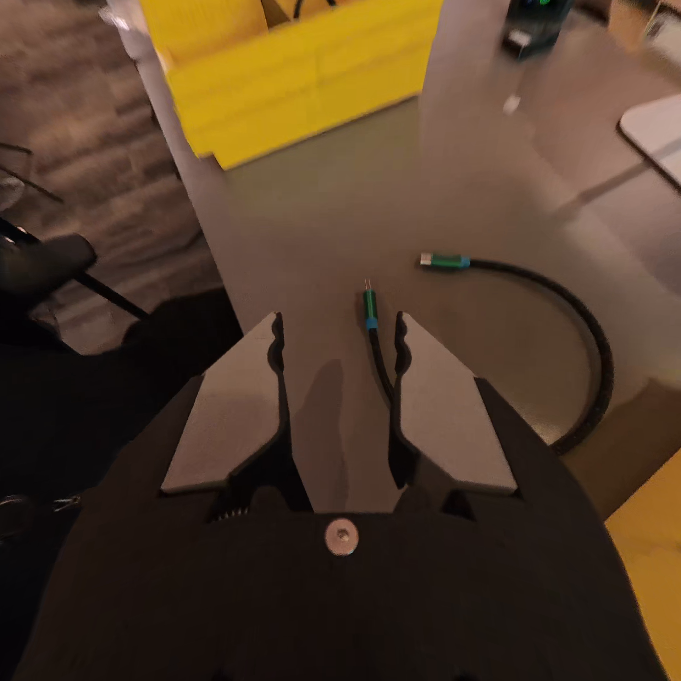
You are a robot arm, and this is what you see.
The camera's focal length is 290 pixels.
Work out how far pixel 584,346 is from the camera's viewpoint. 8.9 inches
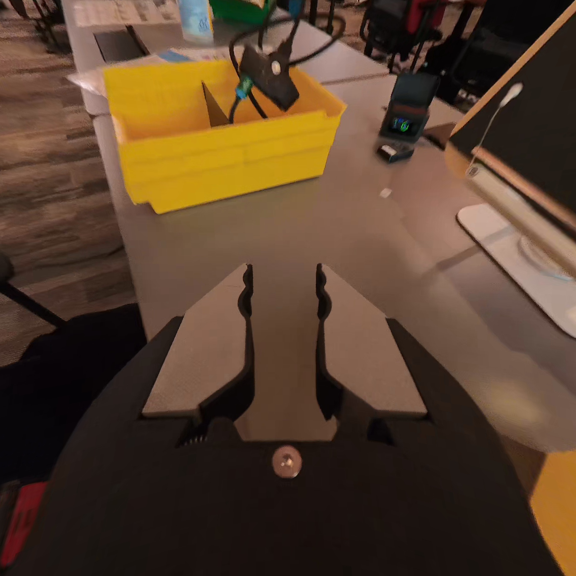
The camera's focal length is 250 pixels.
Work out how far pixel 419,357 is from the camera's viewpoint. 3.1 inches
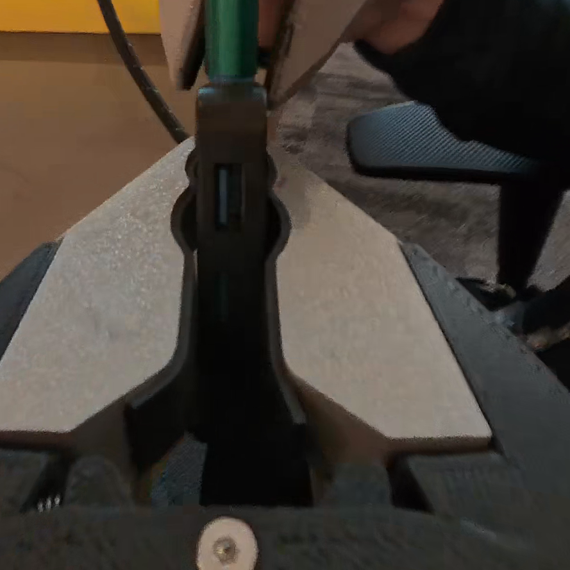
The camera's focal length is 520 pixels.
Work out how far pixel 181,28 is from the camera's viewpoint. 4.0 inches
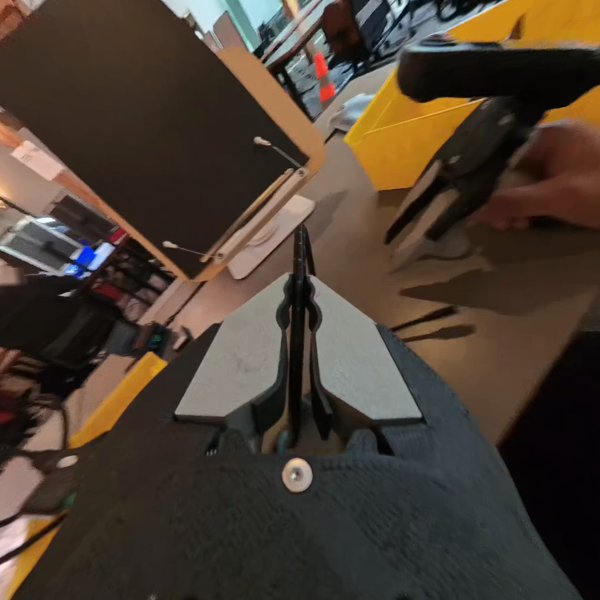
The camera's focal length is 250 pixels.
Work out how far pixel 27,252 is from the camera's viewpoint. 57.7 inches
